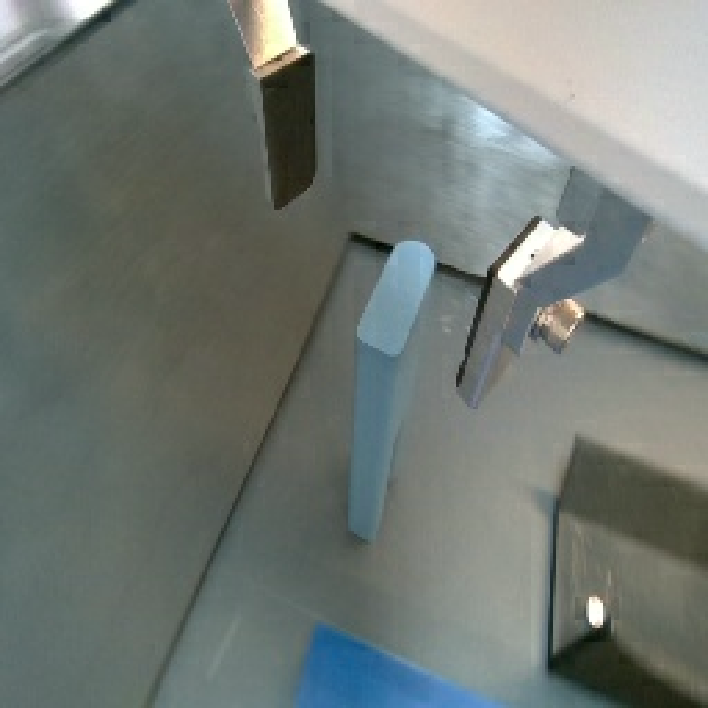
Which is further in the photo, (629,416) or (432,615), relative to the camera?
(629,416)

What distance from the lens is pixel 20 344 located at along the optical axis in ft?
0.707

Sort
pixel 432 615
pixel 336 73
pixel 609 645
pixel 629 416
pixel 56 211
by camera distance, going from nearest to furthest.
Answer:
pixel 609 645 → pixel 56 211 → pixel 432 615 → pixel 629 416 → pixel 336 73

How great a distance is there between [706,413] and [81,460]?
1.438ft

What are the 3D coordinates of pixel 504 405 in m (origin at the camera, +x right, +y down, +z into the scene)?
(0.125, 0.028, 0.339)

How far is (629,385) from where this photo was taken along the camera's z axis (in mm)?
349

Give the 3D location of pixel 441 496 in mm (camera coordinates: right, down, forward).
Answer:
(67, 73, 302)

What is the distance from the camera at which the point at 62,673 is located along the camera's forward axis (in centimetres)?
21.0

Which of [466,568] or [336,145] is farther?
[336,145]

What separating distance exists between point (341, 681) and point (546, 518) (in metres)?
0.170

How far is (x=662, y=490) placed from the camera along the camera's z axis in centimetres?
27.3

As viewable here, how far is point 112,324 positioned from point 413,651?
22.8cm

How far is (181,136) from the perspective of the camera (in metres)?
0.297

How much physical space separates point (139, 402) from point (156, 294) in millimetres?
52

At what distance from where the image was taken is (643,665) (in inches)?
7.91

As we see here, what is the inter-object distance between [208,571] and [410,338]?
18.3cm

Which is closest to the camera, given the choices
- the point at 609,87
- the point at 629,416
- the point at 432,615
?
the point at 609,87

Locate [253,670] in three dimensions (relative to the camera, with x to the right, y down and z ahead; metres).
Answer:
(-0.054, 0.137, 0.250)

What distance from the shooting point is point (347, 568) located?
27.8 cm

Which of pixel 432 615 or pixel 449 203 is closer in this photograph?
pixel 432 615

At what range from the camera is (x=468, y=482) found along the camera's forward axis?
1.009 feet

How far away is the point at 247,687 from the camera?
24.6 cm
